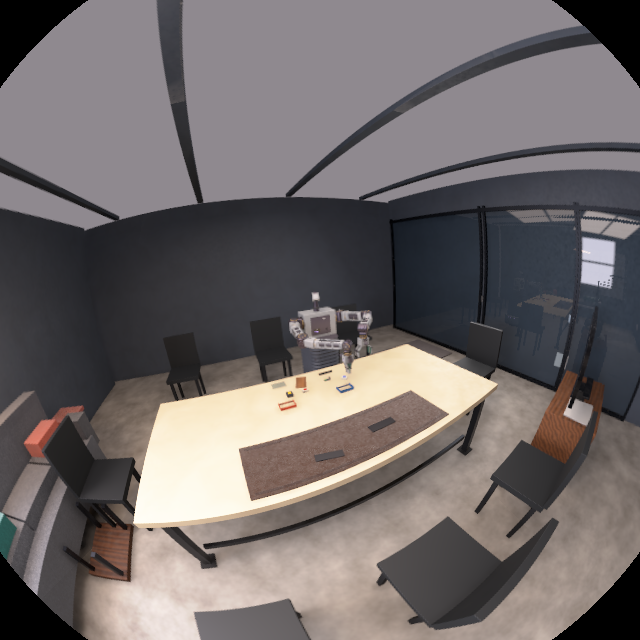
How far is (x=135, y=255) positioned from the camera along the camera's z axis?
3224 mm

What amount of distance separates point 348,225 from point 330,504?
478.1 cm

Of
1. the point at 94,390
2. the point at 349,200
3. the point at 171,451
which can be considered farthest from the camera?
the point at 349,200

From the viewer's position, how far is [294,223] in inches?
169.20

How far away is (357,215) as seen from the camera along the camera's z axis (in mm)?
4782

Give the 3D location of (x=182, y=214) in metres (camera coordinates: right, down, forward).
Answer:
(-2.422, -1.858, 3.430)

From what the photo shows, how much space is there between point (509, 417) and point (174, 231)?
5.644 metres

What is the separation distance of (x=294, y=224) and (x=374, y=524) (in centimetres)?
459.0

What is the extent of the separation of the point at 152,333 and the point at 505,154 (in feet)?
19.571

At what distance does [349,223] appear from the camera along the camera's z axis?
4750 millimetres

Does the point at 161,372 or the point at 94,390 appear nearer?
the point at 94,390

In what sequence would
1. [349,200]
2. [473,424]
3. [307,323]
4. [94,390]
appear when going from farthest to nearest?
[349,200] → [94,390] → [307,323] → [473,424]

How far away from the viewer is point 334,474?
102.6cm

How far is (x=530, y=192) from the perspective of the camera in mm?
2011

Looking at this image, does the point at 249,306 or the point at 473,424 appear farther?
the point at 249,306

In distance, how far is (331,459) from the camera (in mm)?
1127

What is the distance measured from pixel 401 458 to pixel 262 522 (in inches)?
52.34

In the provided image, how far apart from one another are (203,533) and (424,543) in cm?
153.2

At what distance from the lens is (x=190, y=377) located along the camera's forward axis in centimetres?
267.5

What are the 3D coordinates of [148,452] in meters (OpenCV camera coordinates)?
(-1.109, 0.857, 1.091)

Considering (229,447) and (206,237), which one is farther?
(206,237)

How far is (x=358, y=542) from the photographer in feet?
3.635

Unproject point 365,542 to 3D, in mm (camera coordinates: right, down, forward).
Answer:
(310, 1517, 1100)
